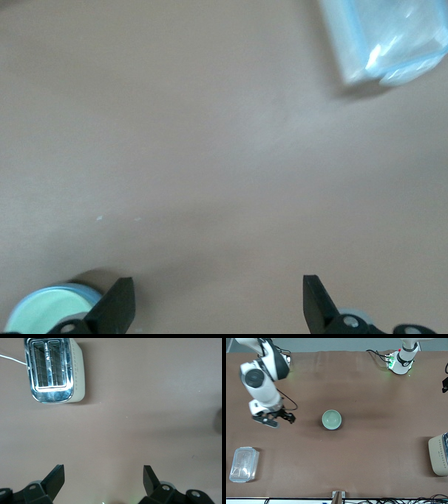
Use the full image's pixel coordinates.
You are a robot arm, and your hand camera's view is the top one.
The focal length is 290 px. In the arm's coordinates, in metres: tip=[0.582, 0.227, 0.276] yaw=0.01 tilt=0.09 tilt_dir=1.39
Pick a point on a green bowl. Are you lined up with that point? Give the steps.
Green bowl: at (41, 313)
Where the gripper would land: (226, 212)
Error right in the image ≈ -0.257 m
Error up in the image ≈ -0.131 m
Image right, in the arm's axes = (cos(yaw), sin(yaw)) = (cos(0.01), sin(0.01)) = (1.000, 0.010)
Image up, in the arm's axes = (-sin(yaw), cos(yaw)) = (-0.010, 1.000)
Move = error right × image right + error up × image up = -0.257 × (1.000, 0.010) + (-0.131) × (-0.010, 1.000) = (-0.256, -0.134) m
Goal = tip + move = (0.582, 0.227) + (-0.256, -0.134) = (0.326, 0.093) m
Distance to move = √((-0.256)² + (-0.134)²) = 0.289 m
Lined up (within 0.02 m)? 0.289 ≥ 0.02, so no
